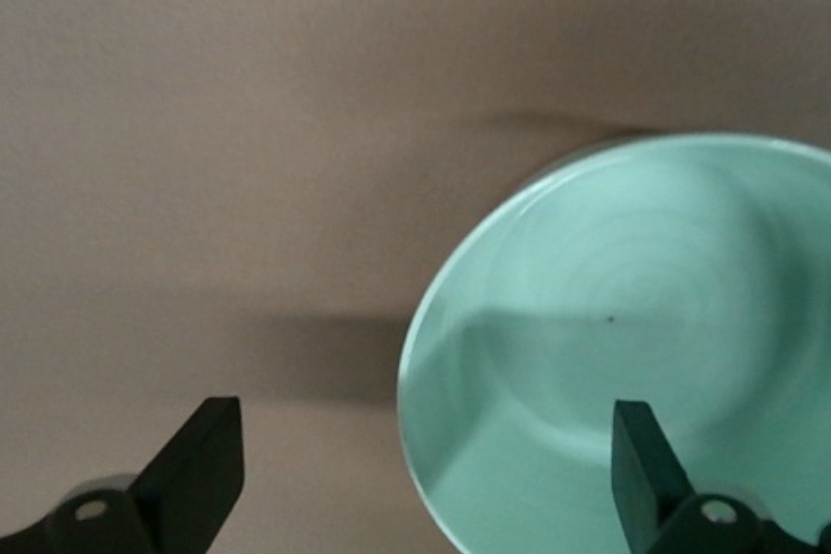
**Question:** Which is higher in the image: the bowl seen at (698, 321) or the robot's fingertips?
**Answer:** the bowl seen at (698, 321)

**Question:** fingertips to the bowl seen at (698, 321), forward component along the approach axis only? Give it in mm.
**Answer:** 21 millimeters

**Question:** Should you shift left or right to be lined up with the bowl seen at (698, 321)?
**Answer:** right

